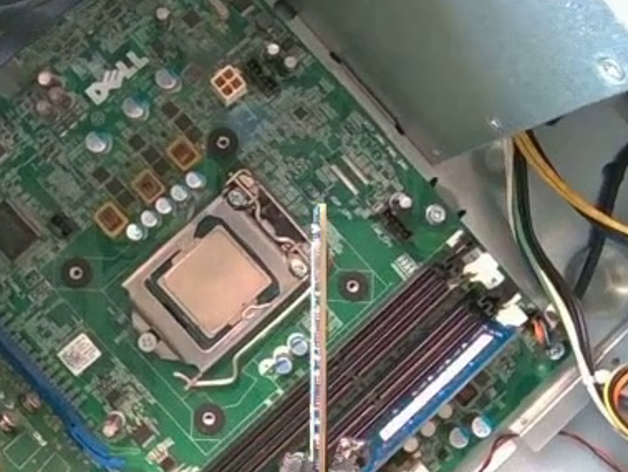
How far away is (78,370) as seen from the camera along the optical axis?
245 millimetres

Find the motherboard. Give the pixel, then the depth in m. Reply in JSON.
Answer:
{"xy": [67, 153], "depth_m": 0.246}

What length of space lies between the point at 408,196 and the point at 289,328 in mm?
69

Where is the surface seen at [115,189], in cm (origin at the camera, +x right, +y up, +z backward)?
(-7.6, 1.8, -24.7)

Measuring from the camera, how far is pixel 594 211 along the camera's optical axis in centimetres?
23.3

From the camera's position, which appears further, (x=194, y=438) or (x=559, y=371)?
(x=559, y=371)

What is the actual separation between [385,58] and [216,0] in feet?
0.238

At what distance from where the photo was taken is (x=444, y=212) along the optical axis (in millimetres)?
261

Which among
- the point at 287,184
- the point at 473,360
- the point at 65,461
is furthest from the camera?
the point at 287,184

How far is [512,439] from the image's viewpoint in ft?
0.913

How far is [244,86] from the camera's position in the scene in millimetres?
244

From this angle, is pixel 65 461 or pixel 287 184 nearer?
pixel 65 461

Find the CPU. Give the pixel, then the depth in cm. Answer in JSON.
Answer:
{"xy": [202, 285], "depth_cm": 24.6}

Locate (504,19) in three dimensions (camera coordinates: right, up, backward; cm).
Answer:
(4.4, 5.0, -15.3)

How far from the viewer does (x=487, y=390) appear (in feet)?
0.869

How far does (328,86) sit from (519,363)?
0.134 metres

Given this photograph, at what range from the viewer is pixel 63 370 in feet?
0.805

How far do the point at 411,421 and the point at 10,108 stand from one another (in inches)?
7.40

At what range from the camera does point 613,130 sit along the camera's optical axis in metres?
0.283
